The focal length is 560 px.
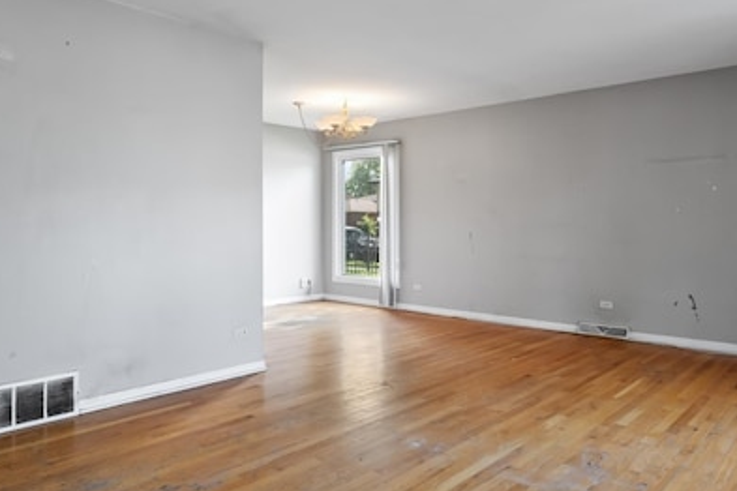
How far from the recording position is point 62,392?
360cm

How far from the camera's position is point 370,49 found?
4882 mm

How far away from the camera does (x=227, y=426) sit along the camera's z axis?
11.4 feet

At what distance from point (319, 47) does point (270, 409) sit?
3004 millimetres

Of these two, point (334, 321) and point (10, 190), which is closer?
point (10, 190)

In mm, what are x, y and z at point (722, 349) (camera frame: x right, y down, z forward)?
(3442, 1009, 5520)

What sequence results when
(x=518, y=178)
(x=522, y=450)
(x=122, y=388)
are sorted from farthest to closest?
1. (x=518, y=178)
2. (x=122, y=388)
3. (x=522, y=450)

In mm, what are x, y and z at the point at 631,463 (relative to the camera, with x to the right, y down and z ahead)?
(1360, 1132, 2947)

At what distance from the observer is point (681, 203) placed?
5.73 m

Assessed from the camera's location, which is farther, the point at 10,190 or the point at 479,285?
the point at 479,285

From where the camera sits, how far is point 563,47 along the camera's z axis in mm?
4868

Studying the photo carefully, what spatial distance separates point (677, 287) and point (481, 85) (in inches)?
116

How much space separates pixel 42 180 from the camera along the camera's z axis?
11.5 feet

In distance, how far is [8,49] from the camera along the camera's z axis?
3348mm

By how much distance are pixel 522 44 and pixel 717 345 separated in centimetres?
351

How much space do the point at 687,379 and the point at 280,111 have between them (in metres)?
5.58

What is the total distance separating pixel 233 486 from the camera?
2672 mm

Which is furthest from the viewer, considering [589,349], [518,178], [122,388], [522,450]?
[518,178]

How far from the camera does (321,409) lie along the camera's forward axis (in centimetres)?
379

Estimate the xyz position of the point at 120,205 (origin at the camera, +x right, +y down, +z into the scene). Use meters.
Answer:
(-1.73, -0.28, 3.89)

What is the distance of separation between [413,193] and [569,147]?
7.61 feet

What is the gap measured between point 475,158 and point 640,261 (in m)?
2.40

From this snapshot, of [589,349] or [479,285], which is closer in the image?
[589,349]
